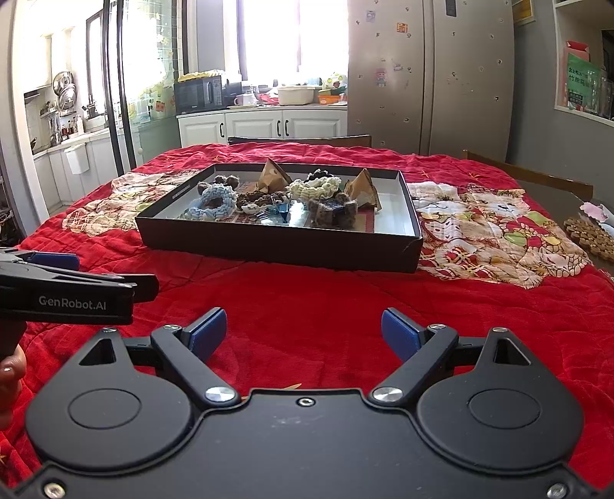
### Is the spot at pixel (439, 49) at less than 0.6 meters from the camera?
No

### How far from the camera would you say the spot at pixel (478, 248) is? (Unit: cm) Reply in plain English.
The distance from the camera to the spot at pixel (478, 248) is 29.4 centimeters.

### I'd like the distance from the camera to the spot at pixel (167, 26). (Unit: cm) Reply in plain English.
The camera sees the spot at pixel (167, 26) at a depth of 169.9 centimeters.

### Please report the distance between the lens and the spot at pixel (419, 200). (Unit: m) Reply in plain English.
Looking through the camera, the spot at pixel (419, 200) is about 0.415 meters away.

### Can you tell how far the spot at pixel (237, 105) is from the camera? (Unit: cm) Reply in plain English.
From where the picture was taken, the spot at pixel (237, 105) is about 195.1 centimeters away.

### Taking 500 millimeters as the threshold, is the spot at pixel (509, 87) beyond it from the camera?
Yes

